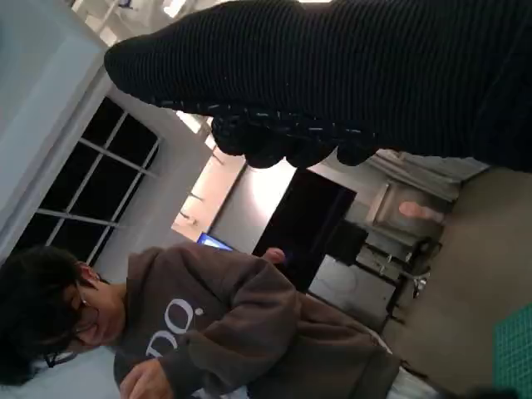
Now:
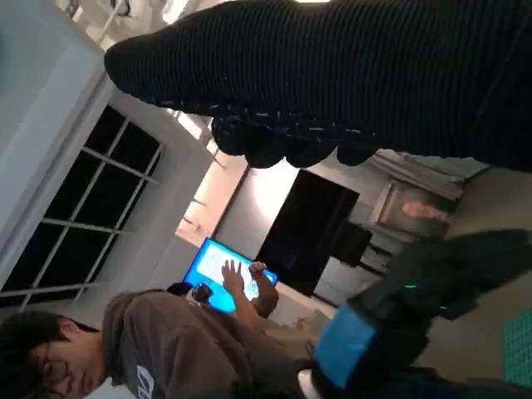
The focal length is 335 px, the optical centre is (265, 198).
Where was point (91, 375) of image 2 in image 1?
moved
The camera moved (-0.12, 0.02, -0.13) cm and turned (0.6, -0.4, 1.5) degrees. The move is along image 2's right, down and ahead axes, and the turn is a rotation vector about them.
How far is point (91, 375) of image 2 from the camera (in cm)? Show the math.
In image 1: it moved, so can't triangulate
Depth by eye ≈ 62.4 cm
